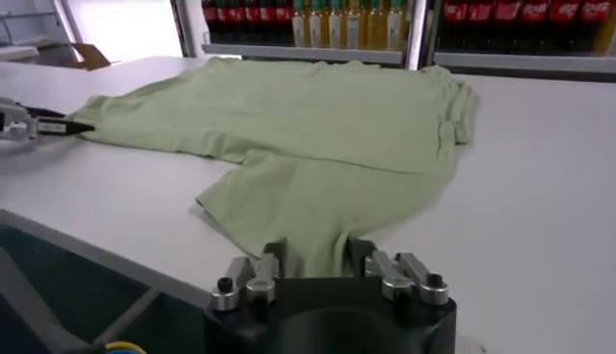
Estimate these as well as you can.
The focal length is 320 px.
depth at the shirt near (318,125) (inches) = 16.4
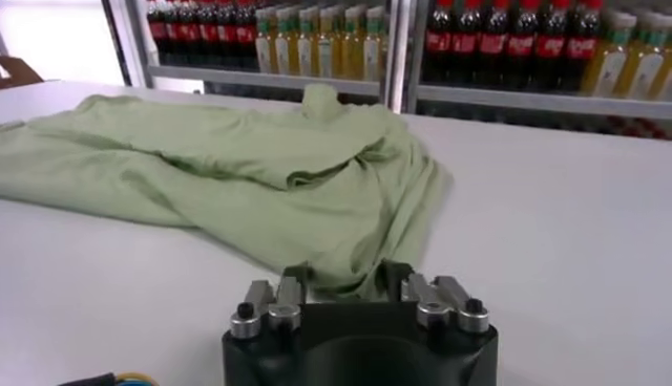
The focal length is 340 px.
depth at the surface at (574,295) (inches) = 8.7
